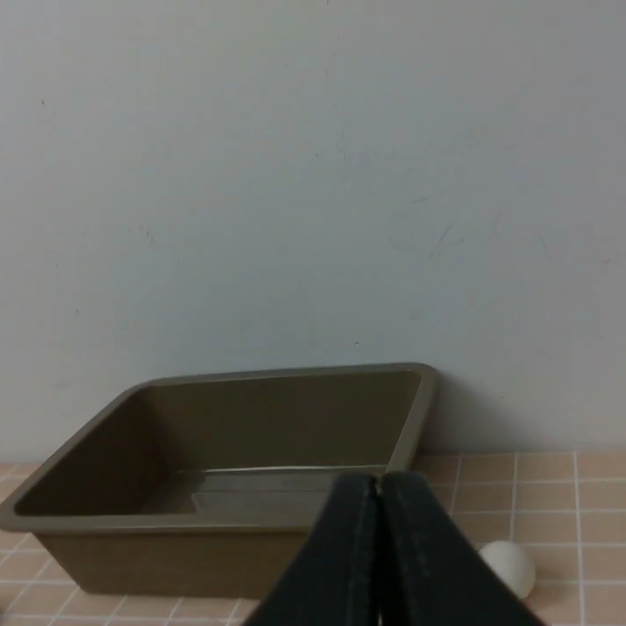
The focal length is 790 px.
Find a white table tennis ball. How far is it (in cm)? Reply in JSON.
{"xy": [504, 555], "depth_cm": 51.2}
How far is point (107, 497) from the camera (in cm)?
67.6
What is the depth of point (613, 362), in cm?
63.6
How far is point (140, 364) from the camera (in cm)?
76.0
